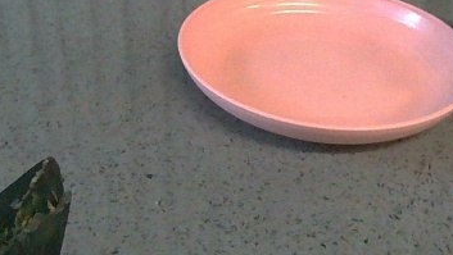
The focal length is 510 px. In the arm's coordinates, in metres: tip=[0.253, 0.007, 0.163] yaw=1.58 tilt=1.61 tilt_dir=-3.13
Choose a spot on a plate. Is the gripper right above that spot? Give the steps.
Plate: at (326, 57)
Going straight down, the gripper lands: below the image
Gap right in the image: about 0.069 m
Gap up in the image: about 0.244 m
Image right, in the arm's axes = (cos(yaw), sin(yaw)) = (cos(1.58), sin(1.58)) = (-0.009, 1.000)
Image up, in the arm's axes = (-sin(yaw), cos(yaw)) = (-1.000, -0.009)
Move = gap right * image right + gap up * image up = 0.069 * (-0.009, 1.000) + 0.244 * (-1.000, -0.009) = (-0.245, 0.067) m
Target = tip + move = (0.253, 0.007) + (-0.245, 0.067) = (0.008, 0.074) m
Length of the move = sqrt((-0.245)^2 + 0.067^2) = 0.254 m
Lined up (within 0.02 m)? 0.254 >= 0.02, so no
